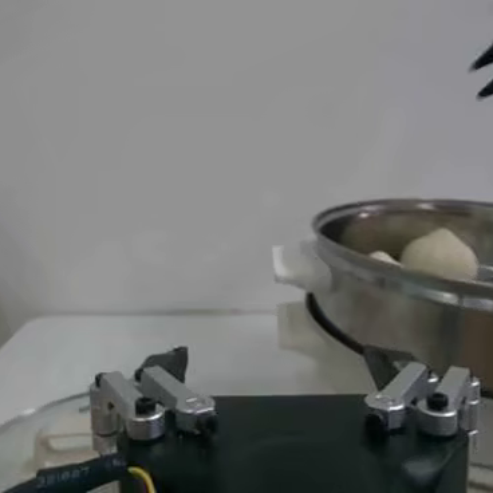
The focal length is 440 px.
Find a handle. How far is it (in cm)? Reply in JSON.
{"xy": [302, 271], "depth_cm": 34.8}
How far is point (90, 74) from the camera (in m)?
0.613
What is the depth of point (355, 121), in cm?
63.7
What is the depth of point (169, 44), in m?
0.603
